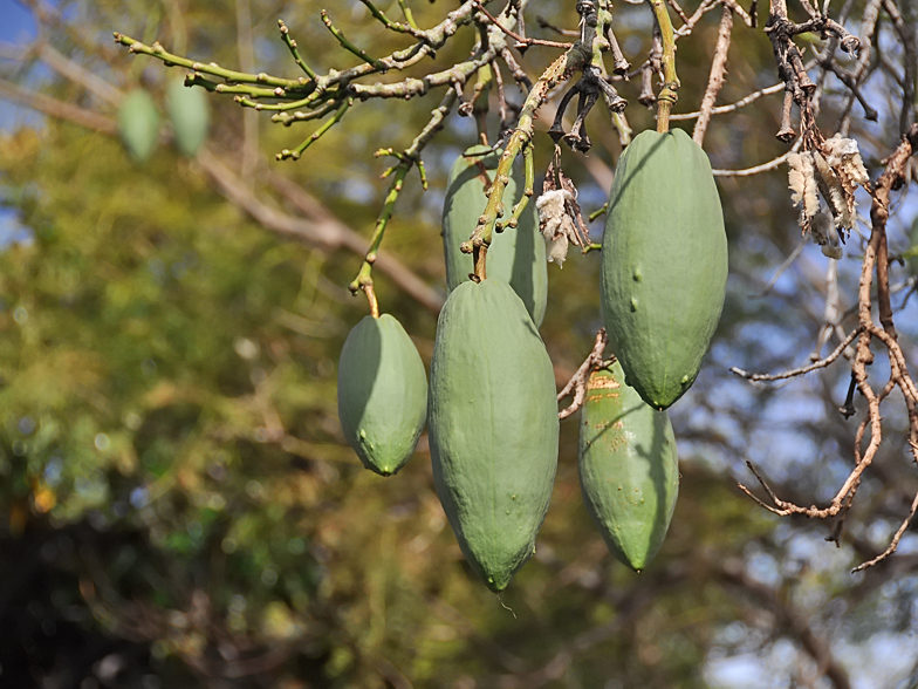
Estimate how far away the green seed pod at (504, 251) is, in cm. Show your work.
Edge pixels: (472, 146), (539, 327)
Physical size ~ 10.3 cm
Size in the image = sqrt((539 - 472)**2 + (327 - 146)**2) = 193 px
Focal length ~ 3100 px
Distance = focal length * physical size / size in the image = 3100 * 10.3 / 193 = 165.4 cm
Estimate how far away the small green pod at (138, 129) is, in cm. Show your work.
Edge pixels: (133, 89), (145, 160)
Physical size ~ 10.7 cm
Size in the image = sqrt((145 - 133)**2 + (160 - 89)**2) = 72 px
Distance = focal length * physical size / size in the image = 3100 * 10.7 / 72 = 460.7 cm
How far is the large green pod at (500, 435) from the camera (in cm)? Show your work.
Edge pixels: (492, 277), (492, 591)
Physical size ~ 15.5 cm
Size in the image = 591 - 277 = 314 px
Distance = focal length * physical size / size in the image = 3100 * 15.5 / 314 = 153.0 cm
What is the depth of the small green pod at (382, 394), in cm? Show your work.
Edge pixels: (384, 313), (384, 475)
Physical size ~ 8.6 cm
Size in the image = 475 - 313 = 162 px
Distance = focal length * physical size / size in the image = 3100 * 8.6 / 162 = 164.6 cm
